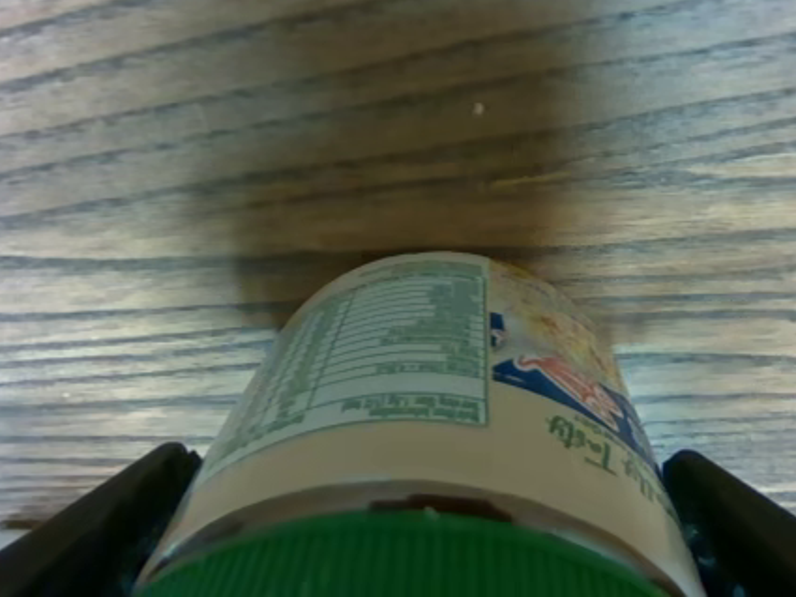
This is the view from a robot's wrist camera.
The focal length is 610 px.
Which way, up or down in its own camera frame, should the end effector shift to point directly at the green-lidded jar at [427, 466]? Up.
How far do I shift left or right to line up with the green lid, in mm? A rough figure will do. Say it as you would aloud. Three millimetres left.
